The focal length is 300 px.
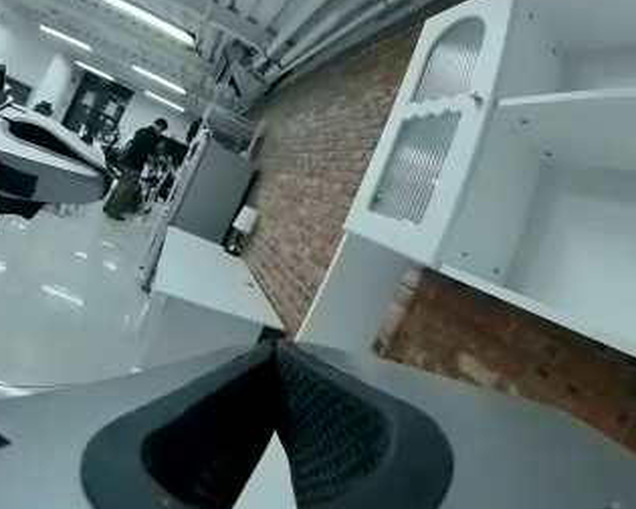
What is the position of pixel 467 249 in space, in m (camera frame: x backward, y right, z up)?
(-0.561, 0.282, 0.004)

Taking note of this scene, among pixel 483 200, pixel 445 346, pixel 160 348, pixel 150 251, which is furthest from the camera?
pixel 150 251

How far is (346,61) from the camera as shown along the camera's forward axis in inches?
74.98

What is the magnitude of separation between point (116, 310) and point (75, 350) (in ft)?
2.09

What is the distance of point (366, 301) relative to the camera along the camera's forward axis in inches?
34.57

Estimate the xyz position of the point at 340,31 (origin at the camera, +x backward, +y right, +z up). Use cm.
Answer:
(-170.7, 18.0, 146.3)

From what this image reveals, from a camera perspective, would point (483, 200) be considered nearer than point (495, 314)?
Yes

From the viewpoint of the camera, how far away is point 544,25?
51.9 cm

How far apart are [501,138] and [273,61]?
269.5 cm

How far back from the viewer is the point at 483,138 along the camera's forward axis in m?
0.51

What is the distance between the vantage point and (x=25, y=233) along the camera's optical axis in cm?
217.1

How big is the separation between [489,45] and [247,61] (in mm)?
3340

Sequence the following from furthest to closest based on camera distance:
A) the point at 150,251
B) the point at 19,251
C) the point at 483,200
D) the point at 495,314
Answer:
the point at 150,251 > the point at 19,251 > the point at 495,314 > the point at 483,200

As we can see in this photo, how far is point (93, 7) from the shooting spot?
9.939 feet

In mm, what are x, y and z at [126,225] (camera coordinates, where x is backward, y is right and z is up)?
(-3885, -2738, 352)

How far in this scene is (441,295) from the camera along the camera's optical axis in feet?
2.84

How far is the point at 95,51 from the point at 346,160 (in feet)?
17.01

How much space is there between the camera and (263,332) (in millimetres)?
1454

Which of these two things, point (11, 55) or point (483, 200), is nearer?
point (483, 200)

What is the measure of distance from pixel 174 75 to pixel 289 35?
3291 mm

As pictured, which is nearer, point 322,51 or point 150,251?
point 322,51

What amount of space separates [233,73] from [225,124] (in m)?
0.77

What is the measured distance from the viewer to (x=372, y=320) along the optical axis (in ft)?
2.99
